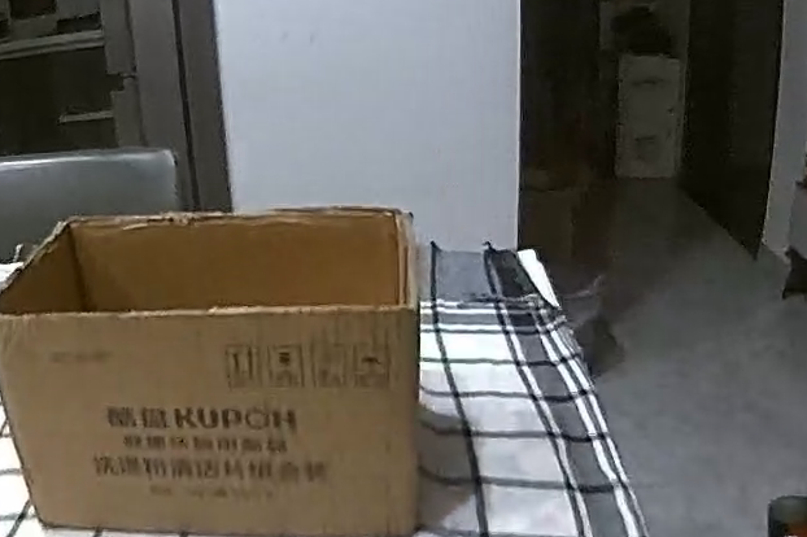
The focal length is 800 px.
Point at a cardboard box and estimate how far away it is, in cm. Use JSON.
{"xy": [206, 372], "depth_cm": 40.4}
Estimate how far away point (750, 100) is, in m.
2.53
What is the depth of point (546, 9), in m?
3.34
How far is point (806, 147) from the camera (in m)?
2.13
